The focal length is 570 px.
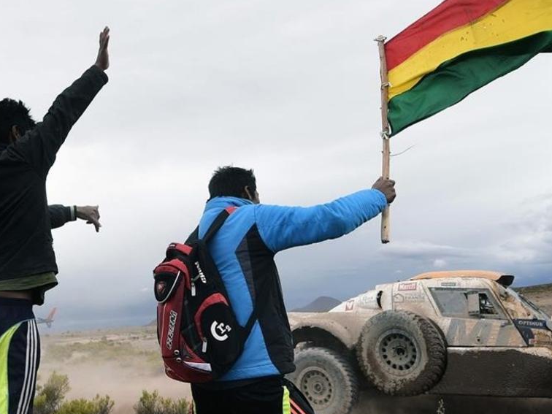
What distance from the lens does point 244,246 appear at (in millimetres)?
2610

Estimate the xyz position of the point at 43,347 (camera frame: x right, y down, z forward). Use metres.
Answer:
(-10.97, 6.69, 27.76)

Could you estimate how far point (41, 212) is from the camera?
2700 mm

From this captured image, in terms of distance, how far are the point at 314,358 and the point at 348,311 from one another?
2.55 feet

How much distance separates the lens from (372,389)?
7.25 m

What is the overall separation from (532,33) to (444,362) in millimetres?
3591

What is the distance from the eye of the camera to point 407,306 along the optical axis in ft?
22.7

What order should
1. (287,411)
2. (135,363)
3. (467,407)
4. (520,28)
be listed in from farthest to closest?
(135,363), (467,407), (520,28), (287,411)

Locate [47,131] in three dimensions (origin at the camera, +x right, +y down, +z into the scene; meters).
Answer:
(-1.00, -0.33, 2.61)

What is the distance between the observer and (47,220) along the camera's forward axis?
276 centimetres

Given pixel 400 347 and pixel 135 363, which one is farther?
pixel 135 363

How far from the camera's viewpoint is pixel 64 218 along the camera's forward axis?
11.7ft

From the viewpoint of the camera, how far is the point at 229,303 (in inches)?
99.8

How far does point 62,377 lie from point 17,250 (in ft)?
27.8

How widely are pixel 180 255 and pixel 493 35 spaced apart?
11.0 feet

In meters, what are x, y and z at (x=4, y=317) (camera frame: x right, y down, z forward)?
(-1.15, 0.47, 2.50)

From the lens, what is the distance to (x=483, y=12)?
4.62 meters

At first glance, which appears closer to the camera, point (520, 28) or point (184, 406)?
point (520, 28)

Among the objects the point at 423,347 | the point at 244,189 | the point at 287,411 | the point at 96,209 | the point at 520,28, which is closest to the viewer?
the point at 287,411

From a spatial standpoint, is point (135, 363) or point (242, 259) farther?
point (135, 363)

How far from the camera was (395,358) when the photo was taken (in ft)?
21.1

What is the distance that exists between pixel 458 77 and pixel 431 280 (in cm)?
314

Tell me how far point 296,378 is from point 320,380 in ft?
1.02
